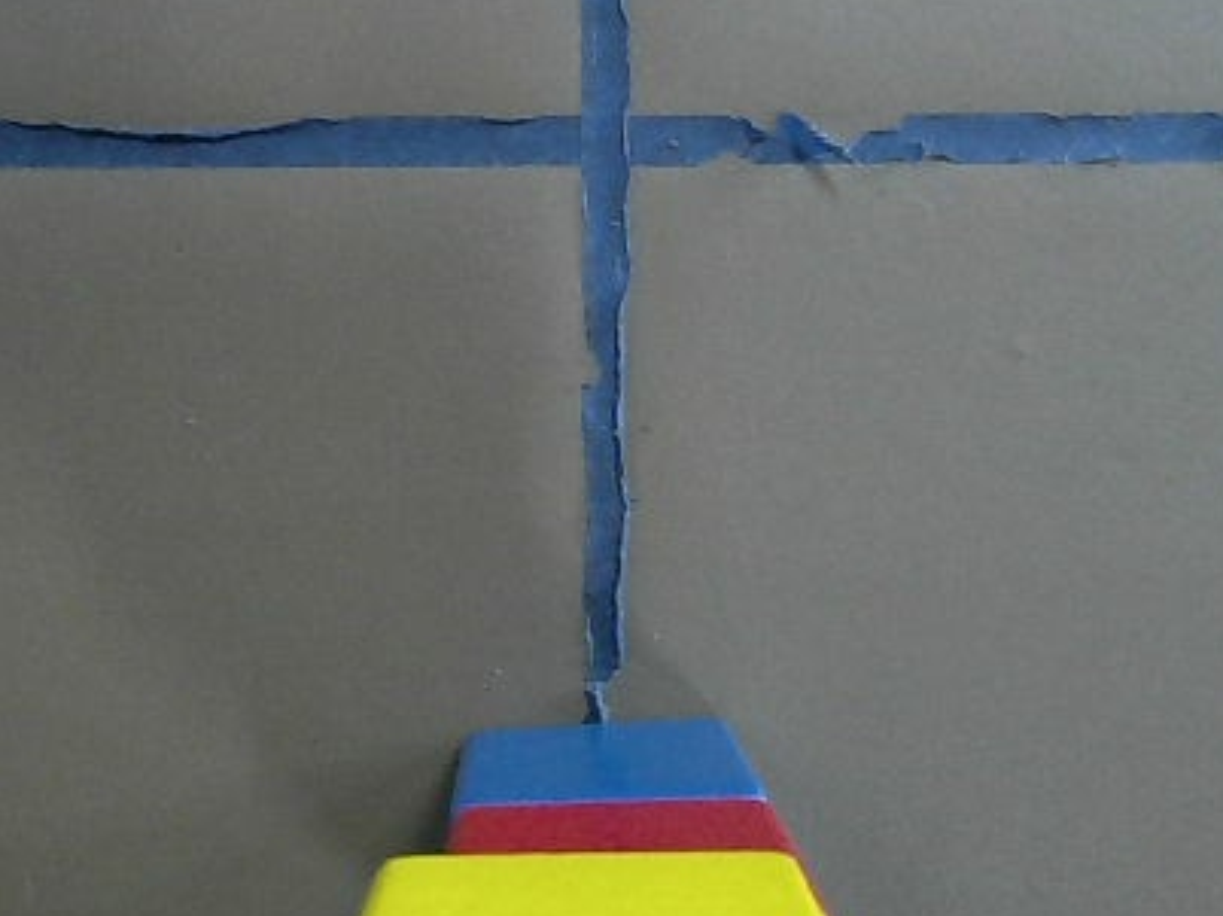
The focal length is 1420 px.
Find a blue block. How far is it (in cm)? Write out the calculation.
Position in the image: (643, 744)
Endpoints: (461, 774), (744, 757)
Span in pixels = √((744 − 461)² + (774 − 757)²) = 284 px
True span ≈ 4.8 cm
Depth = focal length × true span ÷ span in pixels = 1420 × 4.8 ÷ 284 = 24.0 cm
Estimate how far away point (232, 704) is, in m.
0.271
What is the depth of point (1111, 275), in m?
0.277
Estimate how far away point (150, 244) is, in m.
0.275
